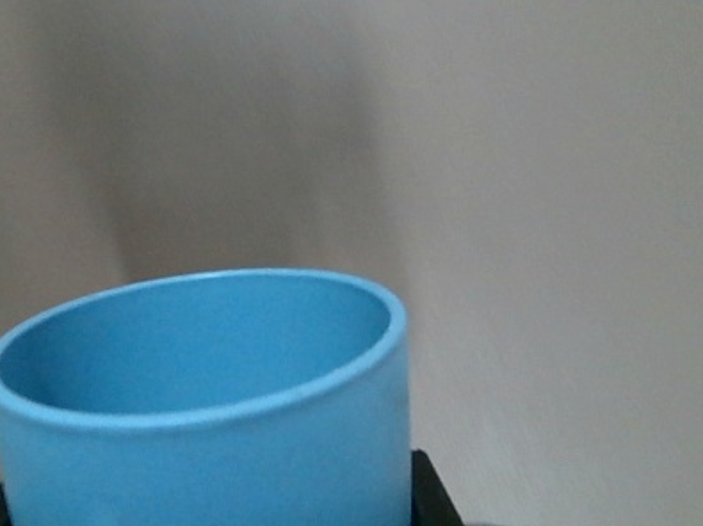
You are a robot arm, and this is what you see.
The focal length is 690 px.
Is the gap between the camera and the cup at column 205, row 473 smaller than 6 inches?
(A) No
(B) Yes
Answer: (B)
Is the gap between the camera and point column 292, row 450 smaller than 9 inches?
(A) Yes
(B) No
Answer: (A)
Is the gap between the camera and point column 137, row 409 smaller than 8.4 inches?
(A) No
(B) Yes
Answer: (B)
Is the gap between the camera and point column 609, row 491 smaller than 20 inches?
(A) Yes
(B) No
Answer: (A)
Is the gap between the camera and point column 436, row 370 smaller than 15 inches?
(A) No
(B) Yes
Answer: (B)
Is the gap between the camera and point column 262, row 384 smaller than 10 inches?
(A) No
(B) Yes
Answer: (B)
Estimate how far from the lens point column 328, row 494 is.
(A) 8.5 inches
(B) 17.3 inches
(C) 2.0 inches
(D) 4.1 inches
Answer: (D)
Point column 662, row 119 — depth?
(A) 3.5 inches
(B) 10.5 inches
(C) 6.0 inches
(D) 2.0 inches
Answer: (B)
